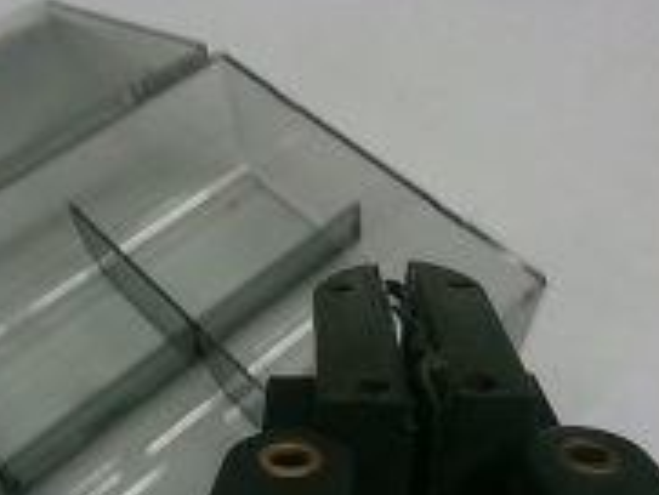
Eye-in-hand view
> Locate the box and estimate the distance from the camera (metres). If it isn't there, say "can't see it".
(1,362), 0.225 meters
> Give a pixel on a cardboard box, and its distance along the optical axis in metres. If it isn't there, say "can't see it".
can't see it
> depth of the surface at (136,96)
(Unit: metres)
0.233 meters.
